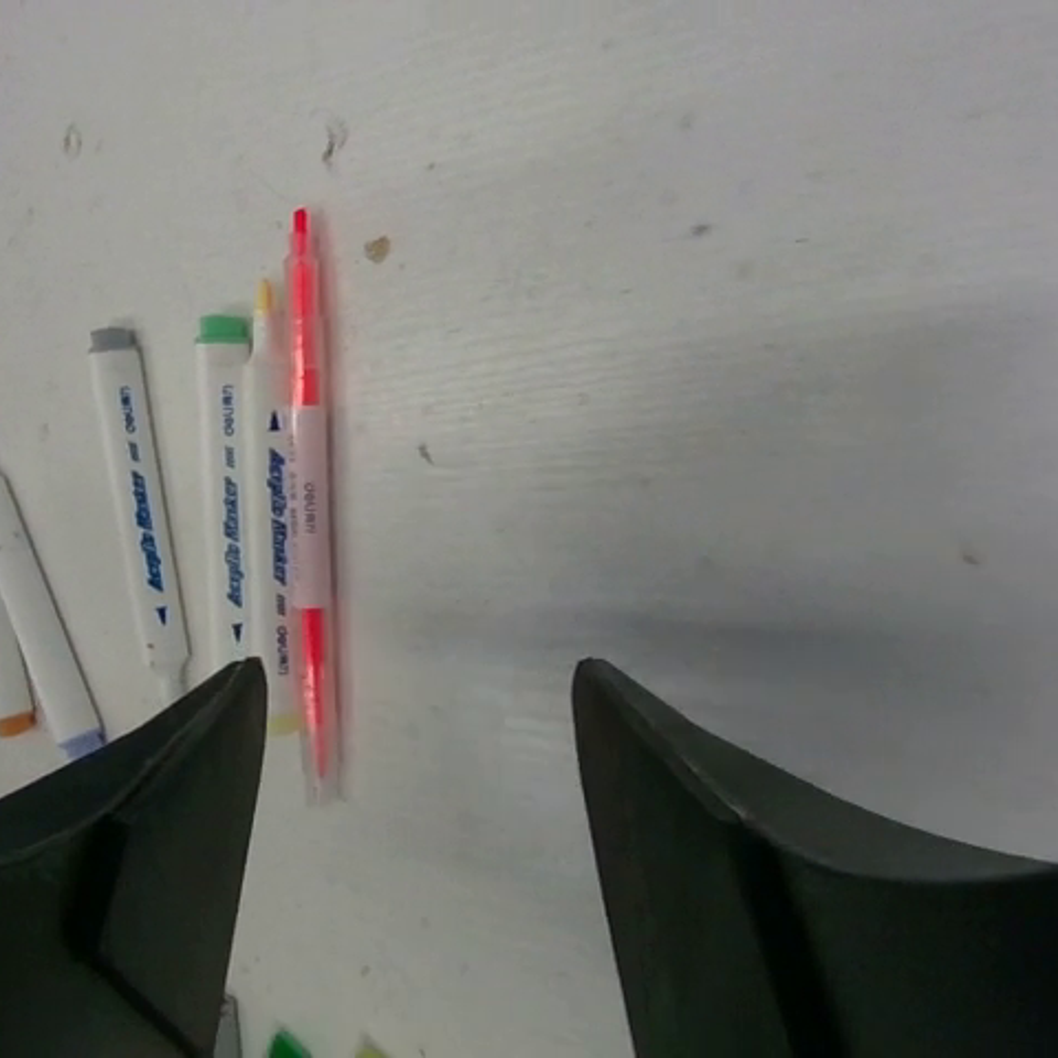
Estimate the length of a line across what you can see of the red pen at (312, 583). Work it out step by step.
Physical span ≈ 14.7 cm
Edges: (300, 210), (319, 800)
Span in pixels = √((319 - 300)² + (800 - 210)²) = 590 px
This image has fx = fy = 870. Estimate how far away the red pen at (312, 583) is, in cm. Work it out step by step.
Distance = focal length × physical span / span in pixels = 870 × 14.7 / 590 = 21.7 cm
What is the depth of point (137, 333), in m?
0.237
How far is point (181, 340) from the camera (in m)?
0.230
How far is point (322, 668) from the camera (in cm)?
21.6
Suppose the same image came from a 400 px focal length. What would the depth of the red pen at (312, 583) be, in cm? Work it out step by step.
Distance = focal length × physical span / span in pixels = 400 × 14.7 / 590 = 10.0 cm
